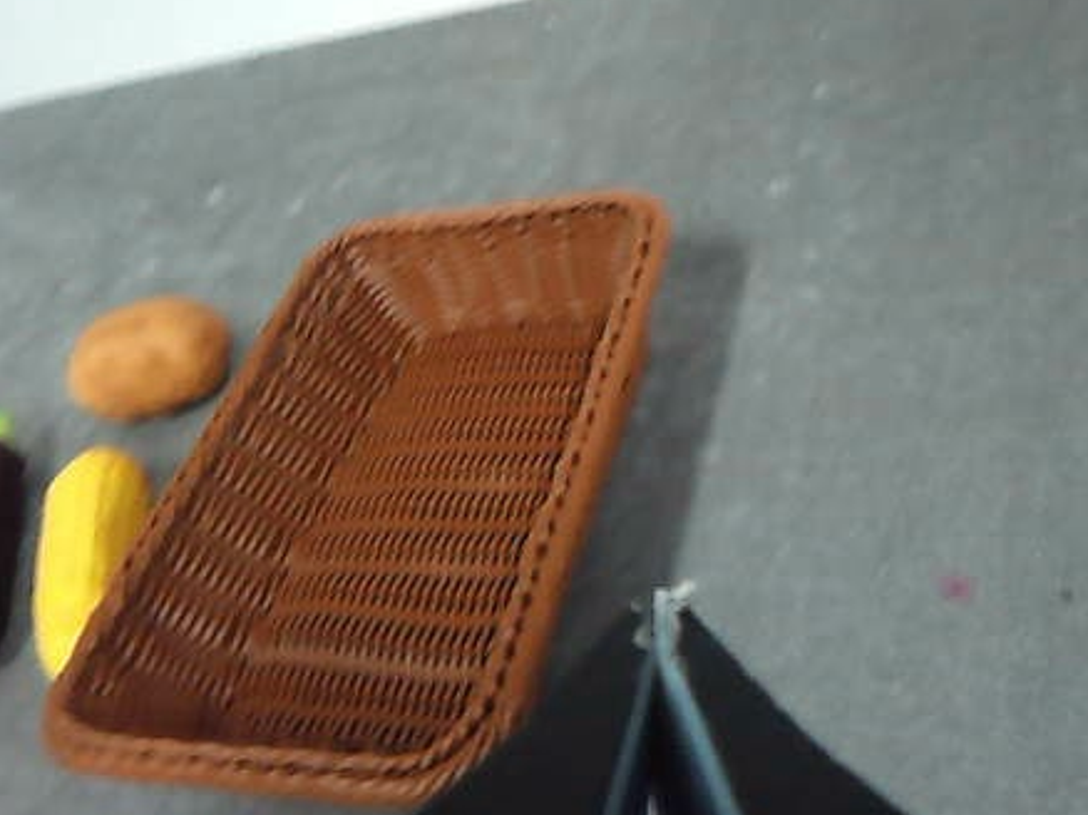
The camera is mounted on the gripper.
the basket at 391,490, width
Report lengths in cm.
roughly 28.2 cm
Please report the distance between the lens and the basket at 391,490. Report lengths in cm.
I'd say 50.7 cm.
